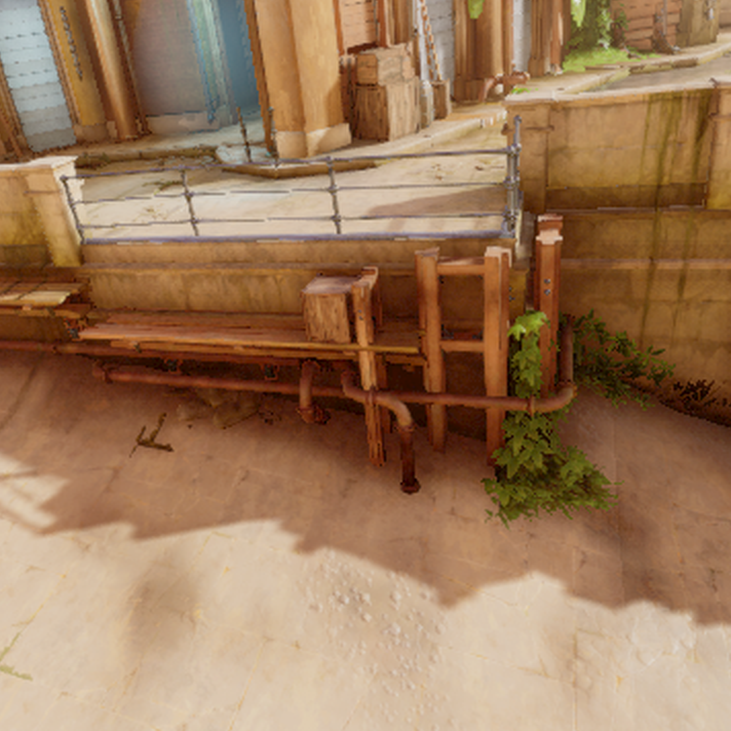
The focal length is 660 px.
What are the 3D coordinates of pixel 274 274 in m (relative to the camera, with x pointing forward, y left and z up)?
(8.44, 1.23, 1.20)

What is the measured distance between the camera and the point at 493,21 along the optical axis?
14351 mm

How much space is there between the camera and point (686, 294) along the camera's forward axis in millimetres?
9285

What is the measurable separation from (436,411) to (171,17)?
37.8 ft

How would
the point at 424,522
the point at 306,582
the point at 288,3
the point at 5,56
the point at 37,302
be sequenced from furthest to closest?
the point at 5,56
the point at 288,3
the point at 37,302
the point at 424,522
the point at 306,582

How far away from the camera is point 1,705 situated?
20.4 ft

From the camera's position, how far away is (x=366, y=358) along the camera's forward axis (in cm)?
791

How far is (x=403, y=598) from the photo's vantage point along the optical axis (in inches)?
293

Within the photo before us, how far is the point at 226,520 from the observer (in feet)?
26.8

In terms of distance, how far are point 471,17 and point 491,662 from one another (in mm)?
12586

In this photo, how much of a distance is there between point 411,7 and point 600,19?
6.93m

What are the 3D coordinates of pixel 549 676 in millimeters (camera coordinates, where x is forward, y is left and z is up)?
(6870, -1767, -3066)

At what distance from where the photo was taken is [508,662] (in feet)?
22.8

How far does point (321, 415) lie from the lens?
8.88 metres

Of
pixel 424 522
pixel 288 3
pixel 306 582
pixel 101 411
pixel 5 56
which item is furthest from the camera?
pixel 5 56

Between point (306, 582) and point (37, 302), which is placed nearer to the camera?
point (306, 582)

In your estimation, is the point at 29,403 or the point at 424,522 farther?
the point at 29,403

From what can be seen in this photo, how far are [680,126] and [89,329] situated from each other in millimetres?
8121

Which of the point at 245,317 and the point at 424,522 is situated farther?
the point at 245,317

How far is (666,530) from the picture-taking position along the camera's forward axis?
8.34 metres

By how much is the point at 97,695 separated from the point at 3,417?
484 centimetres

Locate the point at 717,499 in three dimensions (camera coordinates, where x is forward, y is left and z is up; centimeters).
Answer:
(876, -431, -165)

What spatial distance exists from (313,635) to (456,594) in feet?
5.41
